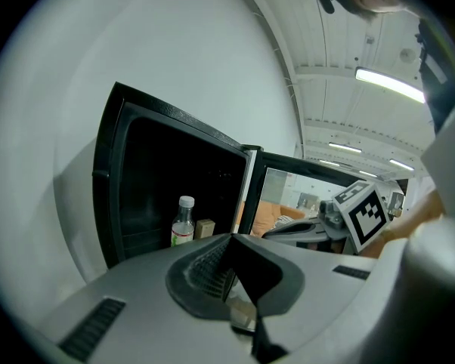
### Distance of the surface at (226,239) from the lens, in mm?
93 mm

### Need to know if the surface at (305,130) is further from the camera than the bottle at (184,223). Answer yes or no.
yes

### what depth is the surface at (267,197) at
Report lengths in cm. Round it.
36 cm

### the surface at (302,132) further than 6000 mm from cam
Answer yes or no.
no

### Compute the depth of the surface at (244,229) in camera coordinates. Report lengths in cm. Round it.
36 cm

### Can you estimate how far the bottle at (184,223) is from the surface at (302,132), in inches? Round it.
170 in

